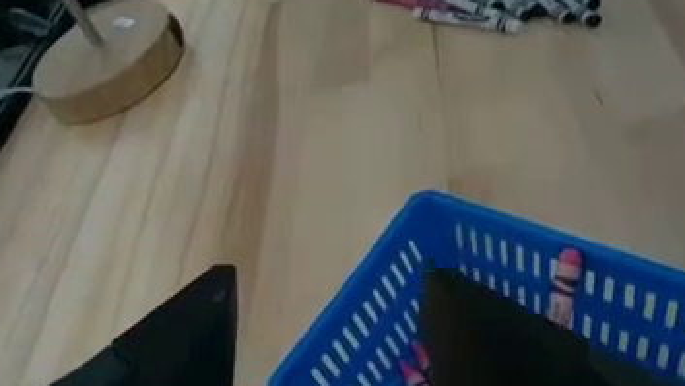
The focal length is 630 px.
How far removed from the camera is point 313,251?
13.85 inches

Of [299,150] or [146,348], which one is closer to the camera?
[146,348]

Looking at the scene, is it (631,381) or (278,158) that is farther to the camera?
(278,158)

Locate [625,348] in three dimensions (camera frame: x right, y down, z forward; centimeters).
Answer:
(10.8, 6.0, 25.3)

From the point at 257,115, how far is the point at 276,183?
0.078m

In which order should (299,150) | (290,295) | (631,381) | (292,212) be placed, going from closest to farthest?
(631,381) → (290,295) → (292,212) → (299,150)

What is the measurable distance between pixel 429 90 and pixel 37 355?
294mm

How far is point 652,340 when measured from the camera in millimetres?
241

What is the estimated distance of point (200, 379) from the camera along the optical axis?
7.3cm

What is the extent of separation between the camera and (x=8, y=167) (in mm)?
514

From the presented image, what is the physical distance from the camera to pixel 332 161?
1.301 feet

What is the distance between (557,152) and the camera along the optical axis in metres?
0.348

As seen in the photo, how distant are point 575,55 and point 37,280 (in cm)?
37.3

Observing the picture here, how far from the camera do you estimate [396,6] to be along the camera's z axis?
0.496 meters

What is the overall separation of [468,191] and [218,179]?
167 millimetres

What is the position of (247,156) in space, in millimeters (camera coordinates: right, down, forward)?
(-66, -25, 426)

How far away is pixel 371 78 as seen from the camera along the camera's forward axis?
442 mm

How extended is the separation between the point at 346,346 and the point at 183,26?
16.91 inches

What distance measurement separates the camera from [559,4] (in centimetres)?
42.5

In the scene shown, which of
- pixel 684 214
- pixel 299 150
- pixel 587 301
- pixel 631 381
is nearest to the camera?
pixel 631 381

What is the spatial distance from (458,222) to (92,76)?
1.201 feet

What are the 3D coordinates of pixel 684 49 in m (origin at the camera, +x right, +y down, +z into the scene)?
(0.192, -0.081, 0.372)

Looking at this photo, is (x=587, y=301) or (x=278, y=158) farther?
(x=278, y=158)
